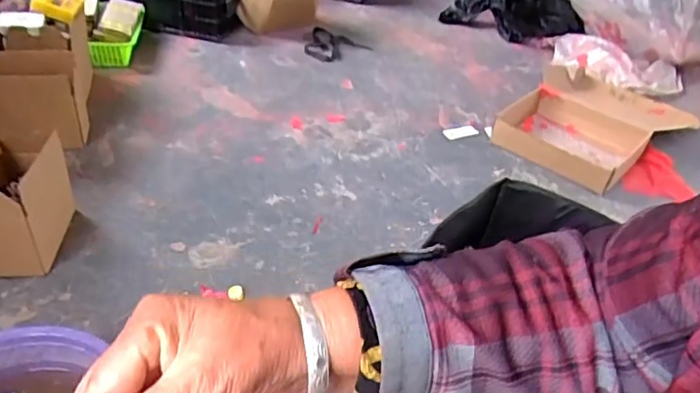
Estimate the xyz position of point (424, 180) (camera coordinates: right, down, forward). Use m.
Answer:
(0.179, -0.037, 1.401)

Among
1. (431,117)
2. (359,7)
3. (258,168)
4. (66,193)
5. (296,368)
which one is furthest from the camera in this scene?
(359,7)

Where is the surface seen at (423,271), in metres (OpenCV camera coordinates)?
(0.043, 0.043, 0.335)

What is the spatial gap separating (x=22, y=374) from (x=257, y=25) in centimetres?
156.0

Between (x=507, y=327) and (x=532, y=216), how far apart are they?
2.503ft

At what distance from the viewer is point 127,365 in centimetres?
25.8

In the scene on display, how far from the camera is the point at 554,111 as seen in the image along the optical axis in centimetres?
168.6

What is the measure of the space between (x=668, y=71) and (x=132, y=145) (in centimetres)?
173.7

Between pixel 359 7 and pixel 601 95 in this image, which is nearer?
pixel 601 95

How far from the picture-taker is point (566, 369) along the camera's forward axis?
329mm

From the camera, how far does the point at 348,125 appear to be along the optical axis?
164.6 cm

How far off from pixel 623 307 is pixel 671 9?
2.104 meters

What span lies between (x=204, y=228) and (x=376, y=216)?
0.357 metres

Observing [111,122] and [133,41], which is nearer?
[111,122]

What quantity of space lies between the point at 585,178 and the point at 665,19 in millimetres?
937

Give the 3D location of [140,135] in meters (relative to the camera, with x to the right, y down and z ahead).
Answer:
(-0.525, -0.151, 1.493)

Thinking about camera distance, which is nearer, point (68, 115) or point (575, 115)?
point (68, 115)

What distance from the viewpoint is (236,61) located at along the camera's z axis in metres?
1.883

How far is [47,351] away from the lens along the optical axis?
2.727 ft

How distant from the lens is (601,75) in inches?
75.36

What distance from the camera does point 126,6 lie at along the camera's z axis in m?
1.991

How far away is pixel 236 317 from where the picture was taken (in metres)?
0.276

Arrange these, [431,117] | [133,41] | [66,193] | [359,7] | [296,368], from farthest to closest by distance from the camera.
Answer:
1. [359,7]
2. [133,41]
3. [431,117]
4. [66,193]
5. [296,368]
